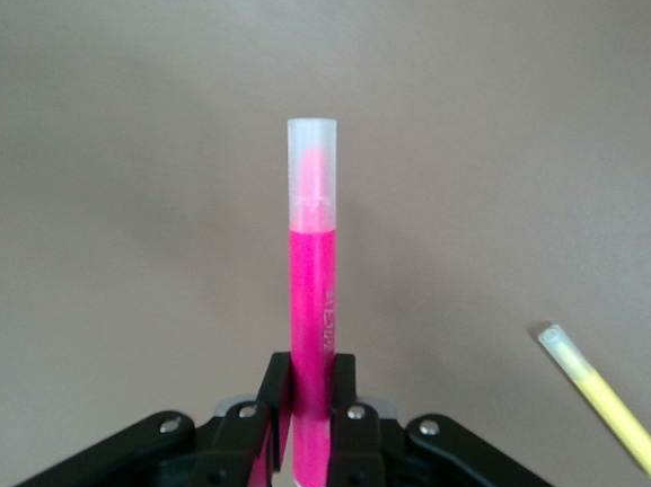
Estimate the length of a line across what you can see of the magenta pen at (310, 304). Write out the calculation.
Physical size ≈ 1.5 cm
Edges: (290, 304), (334, 304)
Apparent size = 334 − 290 = 44 px
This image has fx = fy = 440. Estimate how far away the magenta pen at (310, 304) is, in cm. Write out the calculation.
Distance from the camera = focal length × physical size / apparent size = 440 × 1.5 / 44 = 15.0 cm
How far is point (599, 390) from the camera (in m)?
0.28
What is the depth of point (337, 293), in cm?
28.9
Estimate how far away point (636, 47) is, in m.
0.26
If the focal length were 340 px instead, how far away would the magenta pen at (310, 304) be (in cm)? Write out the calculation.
Distance from the camera = focal length × physical size / apparent size = 340 × 1.5 / 44 = 11.6 cm
